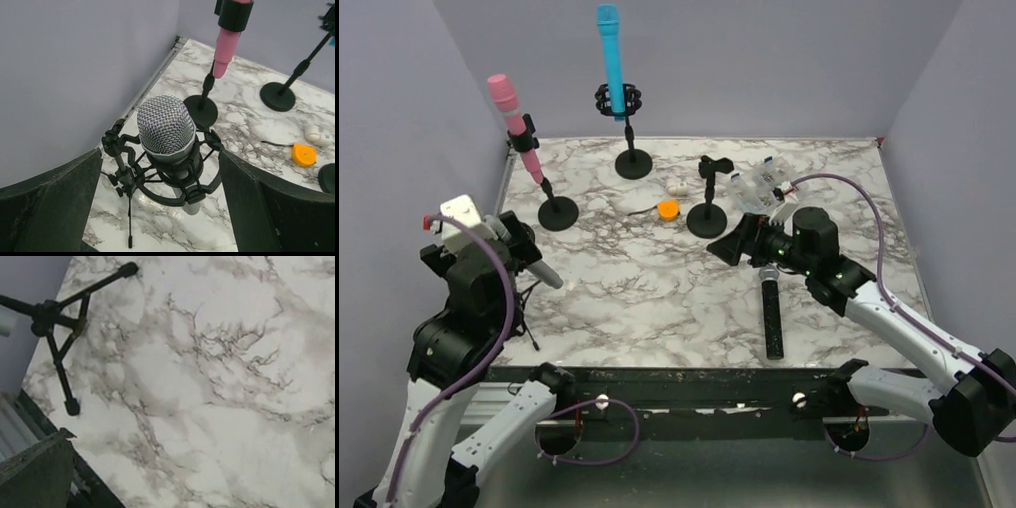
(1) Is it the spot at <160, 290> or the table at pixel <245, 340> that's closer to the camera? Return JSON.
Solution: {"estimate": "table at pixel <245, 340>"}
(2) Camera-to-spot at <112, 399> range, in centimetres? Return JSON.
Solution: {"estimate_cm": 56.9}
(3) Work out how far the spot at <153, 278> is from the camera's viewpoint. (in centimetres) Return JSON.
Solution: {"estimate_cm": 55.7}
